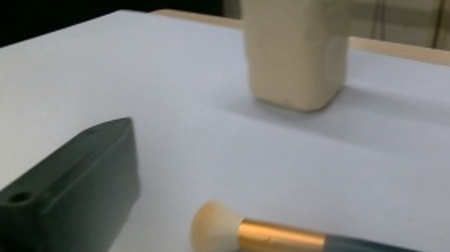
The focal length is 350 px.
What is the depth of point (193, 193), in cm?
24.0
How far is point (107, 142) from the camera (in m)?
0.076
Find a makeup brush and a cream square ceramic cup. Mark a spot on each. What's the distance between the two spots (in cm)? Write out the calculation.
Makeup brush: at (224, 233), depth ≈ 18.7 cm
Cream square ceramic cup: at (294, 21), depth ≈ 27.5 cm
Difference in the image plane ≈ 14.3 cm
Depth difference = 27.5 - 18.7 = 8.8 cm
Total distance = sqrt(difference in the image plane^2 + depth difference^2) = sqrt(14.3^2 + 8.8^2) = 16.8 cm
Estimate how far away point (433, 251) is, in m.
0.191
